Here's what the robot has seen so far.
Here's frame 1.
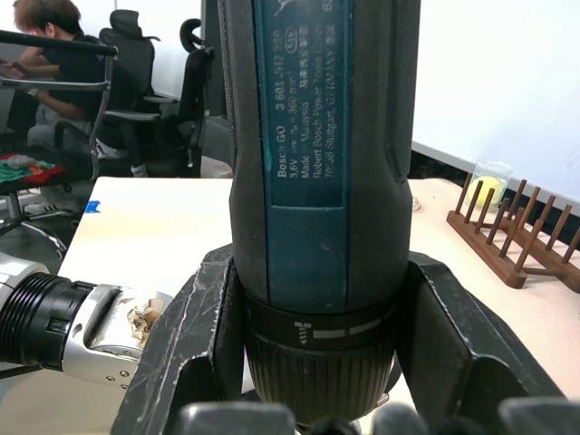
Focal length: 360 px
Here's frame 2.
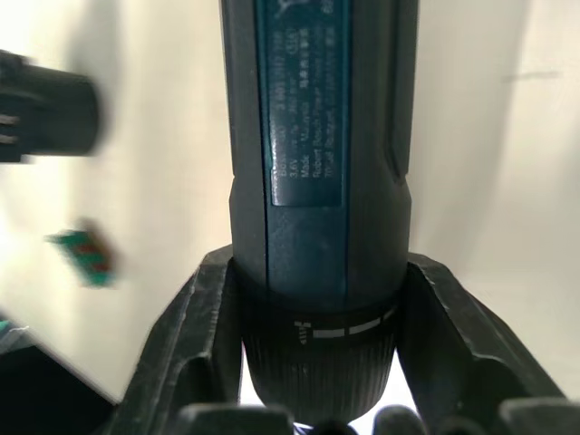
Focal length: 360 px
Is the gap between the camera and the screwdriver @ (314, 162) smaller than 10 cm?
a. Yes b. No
a
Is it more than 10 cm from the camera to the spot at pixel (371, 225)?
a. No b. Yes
a
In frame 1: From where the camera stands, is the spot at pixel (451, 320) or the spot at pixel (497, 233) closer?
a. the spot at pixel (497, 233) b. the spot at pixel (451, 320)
b
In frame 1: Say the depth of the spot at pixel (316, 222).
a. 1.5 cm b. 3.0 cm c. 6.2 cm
c
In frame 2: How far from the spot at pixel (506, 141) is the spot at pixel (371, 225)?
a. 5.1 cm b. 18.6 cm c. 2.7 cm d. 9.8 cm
a
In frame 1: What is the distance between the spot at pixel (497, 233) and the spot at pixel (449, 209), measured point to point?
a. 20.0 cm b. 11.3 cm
b
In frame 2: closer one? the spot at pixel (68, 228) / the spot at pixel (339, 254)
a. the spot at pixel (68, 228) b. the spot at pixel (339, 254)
b
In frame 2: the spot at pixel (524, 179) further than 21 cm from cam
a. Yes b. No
b
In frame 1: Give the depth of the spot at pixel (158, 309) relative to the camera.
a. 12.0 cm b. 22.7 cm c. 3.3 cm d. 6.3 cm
b
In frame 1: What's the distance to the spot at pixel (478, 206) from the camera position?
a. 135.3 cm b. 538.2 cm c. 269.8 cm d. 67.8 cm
d
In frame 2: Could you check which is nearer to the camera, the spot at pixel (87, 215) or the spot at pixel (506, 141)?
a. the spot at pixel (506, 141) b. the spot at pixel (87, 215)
a
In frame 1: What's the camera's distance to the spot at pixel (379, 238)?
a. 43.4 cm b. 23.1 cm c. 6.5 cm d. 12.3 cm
c
